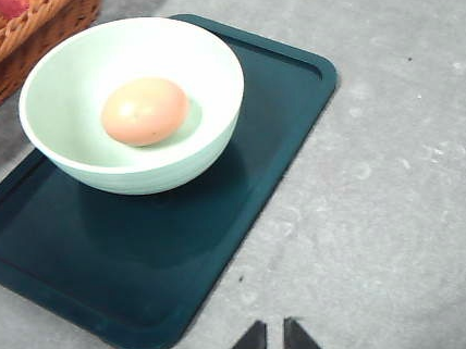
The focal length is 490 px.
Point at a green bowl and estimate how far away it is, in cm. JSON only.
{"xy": [70, 84], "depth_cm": 32.5}
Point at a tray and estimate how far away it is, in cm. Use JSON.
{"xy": [127, 268], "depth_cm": 30.1}
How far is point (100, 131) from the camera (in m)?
0.340
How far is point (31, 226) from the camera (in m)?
0.317
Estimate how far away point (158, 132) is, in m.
0.326
